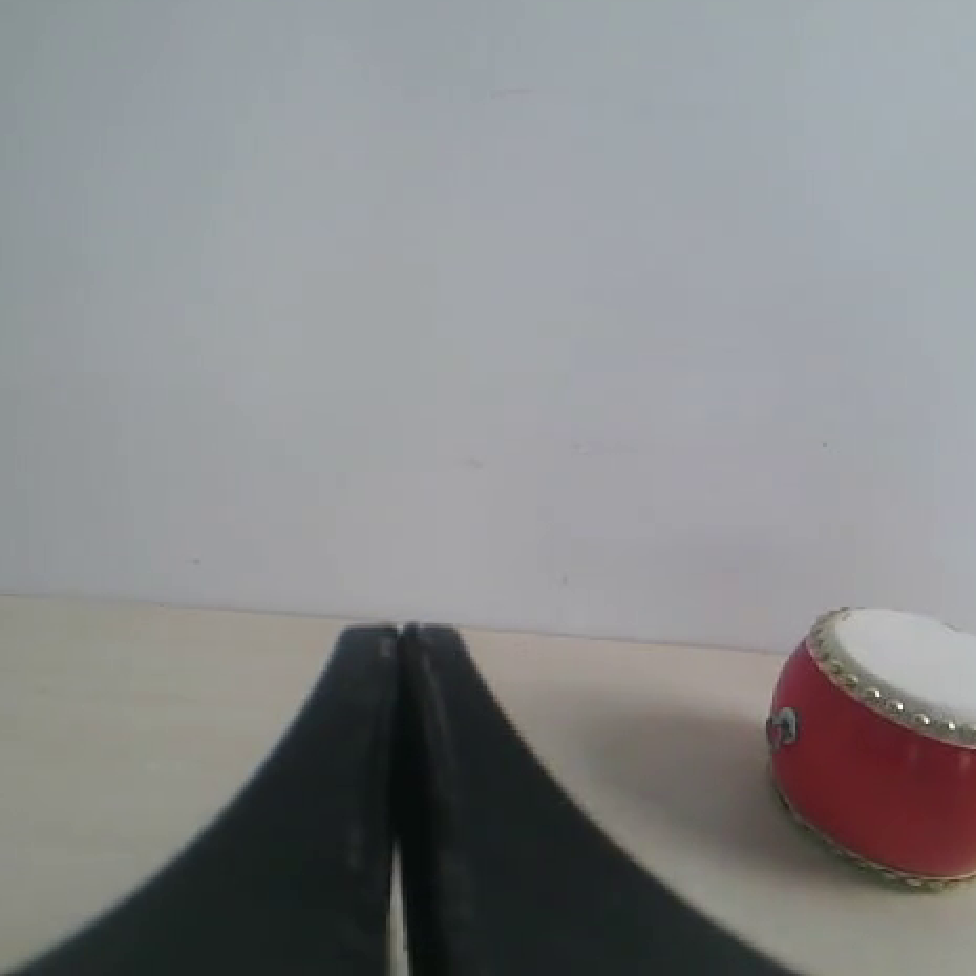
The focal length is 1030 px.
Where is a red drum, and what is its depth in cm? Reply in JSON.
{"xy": [909, 733], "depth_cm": 52.0}
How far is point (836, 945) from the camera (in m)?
0.507
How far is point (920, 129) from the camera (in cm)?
62.1
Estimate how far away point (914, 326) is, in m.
0.668
